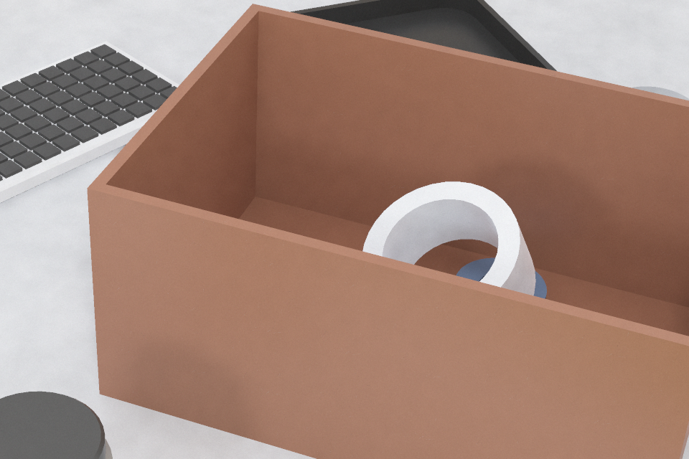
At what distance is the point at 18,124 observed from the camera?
128.5 centimetres

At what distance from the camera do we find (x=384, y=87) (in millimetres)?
1143

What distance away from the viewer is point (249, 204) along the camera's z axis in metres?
1.234

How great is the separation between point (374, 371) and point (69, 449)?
0.694ft

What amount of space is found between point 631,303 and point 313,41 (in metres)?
0.305

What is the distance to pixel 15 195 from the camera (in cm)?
123.0

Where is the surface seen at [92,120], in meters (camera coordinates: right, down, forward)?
(-0.209, -0.091, 1.296)

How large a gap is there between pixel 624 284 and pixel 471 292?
0.304m

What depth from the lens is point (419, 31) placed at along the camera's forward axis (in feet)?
4.829

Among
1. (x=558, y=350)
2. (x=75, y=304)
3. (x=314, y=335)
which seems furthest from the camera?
(x=75, y=304)

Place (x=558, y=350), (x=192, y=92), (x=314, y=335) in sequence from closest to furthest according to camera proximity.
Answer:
(x=558, y=350)
(x=314, y=335)
(x=192, y=92)

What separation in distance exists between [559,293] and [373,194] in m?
0.161

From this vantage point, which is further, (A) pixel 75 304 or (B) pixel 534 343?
(A) pixel 75 304

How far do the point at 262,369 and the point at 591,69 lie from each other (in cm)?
57.9

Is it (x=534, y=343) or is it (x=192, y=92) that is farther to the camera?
(x=192, y=92)

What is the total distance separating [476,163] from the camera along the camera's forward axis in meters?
1.152

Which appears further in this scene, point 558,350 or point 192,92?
point 192,92

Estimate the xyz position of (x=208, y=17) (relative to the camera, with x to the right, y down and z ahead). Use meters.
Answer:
(-0.129, -0.201, 1.480)

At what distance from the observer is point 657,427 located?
901mm

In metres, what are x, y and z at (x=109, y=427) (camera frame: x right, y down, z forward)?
(-0.155, 0.130, 1.030)

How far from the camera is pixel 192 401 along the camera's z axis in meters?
1.026

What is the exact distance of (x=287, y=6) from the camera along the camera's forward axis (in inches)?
59.22

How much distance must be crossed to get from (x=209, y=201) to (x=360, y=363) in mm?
242
